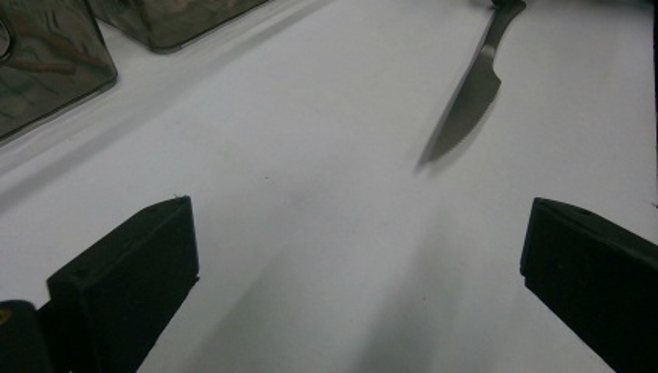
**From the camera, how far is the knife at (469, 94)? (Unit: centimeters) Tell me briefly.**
Approximately 20.8 centimetres.

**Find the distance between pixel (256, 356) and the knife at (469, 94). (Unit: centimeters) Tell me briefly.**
approx 18.6 centimetres

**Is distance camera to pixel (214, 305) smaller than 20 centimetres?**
yep

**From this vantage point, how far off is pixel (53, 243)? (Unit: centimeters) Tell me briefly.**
I'd estimate 12.1 centimetres.

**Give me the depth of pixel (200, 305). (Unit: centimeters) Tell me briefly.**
The camera is 11.5 centimetres from pixel (200, 305).

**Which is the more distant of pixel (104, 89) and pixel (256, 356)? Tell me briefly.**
Pixel (104, 89) is more distant.

